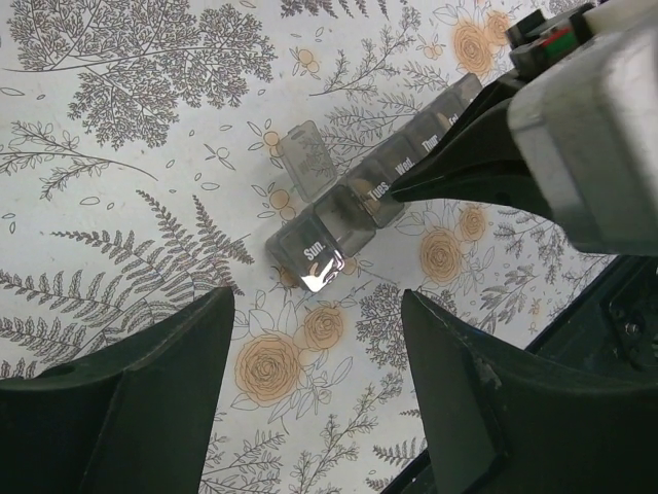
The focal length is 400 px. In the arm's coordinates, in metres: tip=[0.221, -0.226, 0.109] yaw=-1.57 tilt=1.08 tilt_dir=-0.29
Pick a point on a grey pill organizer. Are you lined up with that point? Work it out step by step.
Grey pill organizer: at (343, 216)
Spot straight below the gripper: (244, 300)
Gap right in the picture ~ 0.050 m
Gap up in the picture ~ 0.048 m
Picture right, in the arm's axes = (cos(yaw), sin(yaw)) = (cos(-1.57), sin(-1.57)) = (0.001, -1.000)
Picture up, in the arm's axes = (-sin(yaw), cos(yaw)) = (1.000, 0.001)
Move = gap right * picture right + gap up * picture up = 0.050 * (0.001, -1.000) + 0.048 * (1.000, 0.001) = (0.048, -0.050) m
Goal = tip + move = (0.221, -0.226) + (0.048, -0.050) = (0.269, -0.276) m
Length of the move = sqrt(0.048**2 + (-0.050)**2) = 0.069 m
Lined up (within 0.02 m)? 0.069 >= 0.02, so no
